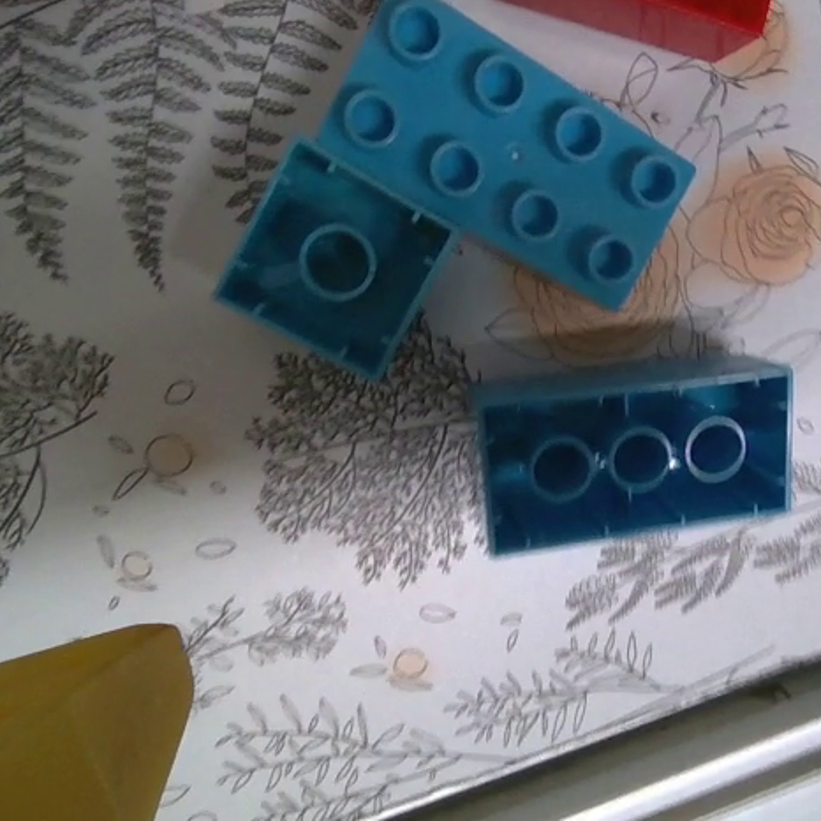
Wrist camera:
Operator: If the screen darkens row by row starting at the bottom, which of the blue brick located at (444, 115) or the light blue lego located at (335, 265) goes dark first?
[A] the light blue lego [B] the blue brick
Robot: A
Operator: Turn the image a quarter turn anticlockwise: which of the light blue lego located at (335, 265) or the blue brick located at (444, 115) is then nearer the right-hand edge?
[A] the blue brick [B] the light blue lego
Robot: B
